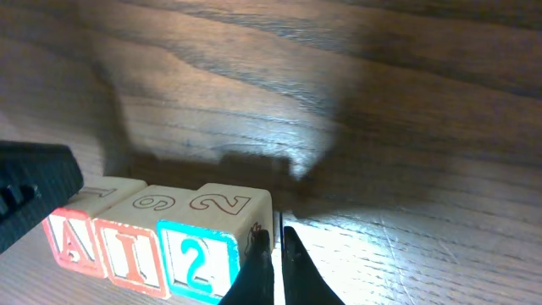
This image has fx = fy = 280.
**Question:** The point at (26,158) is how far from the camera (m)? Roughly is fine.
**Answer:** approx. 0.09 m

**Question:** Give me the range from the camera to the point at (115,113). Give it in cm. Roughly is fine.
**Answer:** approx. 12 cm

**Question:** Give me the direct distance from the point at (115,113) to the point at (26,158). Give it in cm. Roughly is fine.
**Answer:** approx. 4 cm

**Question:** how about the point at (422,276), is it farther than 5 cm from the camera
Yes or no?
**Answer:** yes

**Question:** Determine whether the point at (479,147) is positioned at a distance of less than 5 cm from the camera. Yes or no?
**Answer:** no

